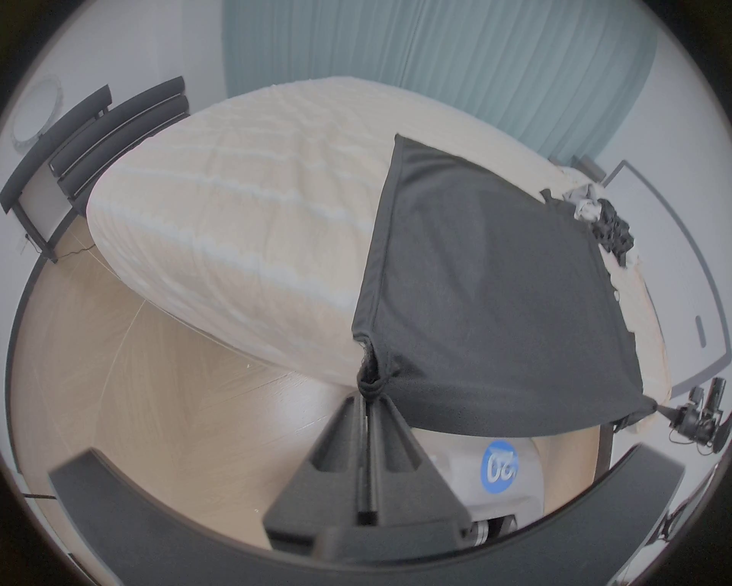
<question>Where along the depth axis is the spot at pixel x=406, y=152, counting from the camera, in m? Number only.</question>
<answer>0.280</answer>
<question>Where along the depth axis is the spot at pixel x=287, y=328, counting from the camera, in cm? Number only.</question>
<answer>16.7</answer>
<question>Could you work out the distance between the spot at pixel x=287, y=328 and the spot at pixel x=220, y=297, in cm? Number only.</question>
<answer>7.5</answer>
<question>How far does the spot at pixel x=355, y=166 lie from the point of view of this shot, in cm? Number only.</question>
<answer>23.1</answer>
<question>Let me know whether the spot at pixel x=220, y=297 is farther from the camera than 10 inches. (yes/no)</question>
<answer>no</answer>
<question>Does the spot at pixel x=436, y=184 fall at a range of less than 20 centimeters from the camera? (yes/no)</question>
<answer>no</answer>
